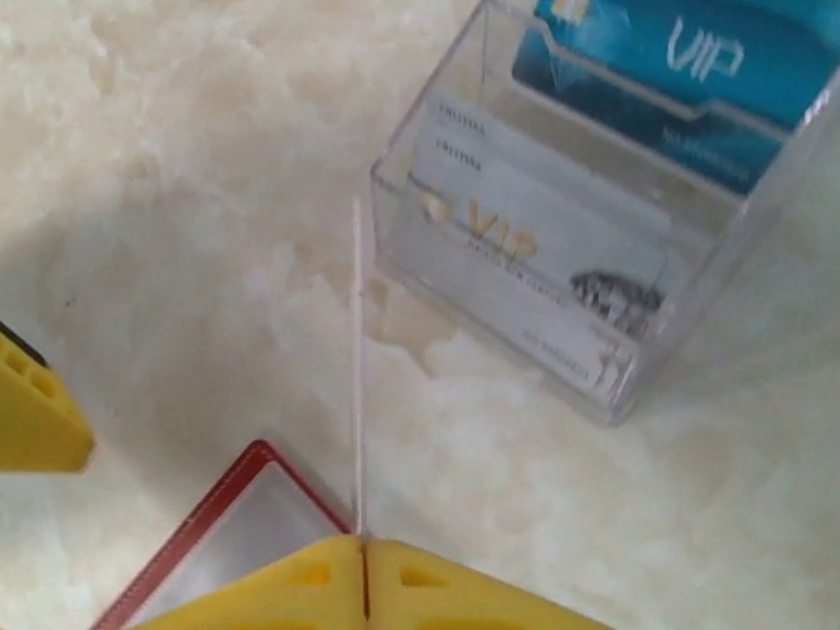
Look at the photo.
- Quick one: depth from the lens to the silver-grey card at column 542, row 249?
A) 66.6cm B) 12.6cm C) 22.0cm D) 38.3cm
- C) 22.0cm
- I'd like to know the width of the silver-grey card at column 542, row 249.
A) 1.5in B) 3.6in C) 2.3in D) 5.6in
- B) 3.6in
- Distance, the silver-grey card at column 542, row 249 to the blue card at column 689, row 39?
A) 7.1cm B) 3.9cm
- A) 7.1cm
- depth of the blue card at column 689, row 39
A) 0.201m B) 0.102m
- A) 0.201m
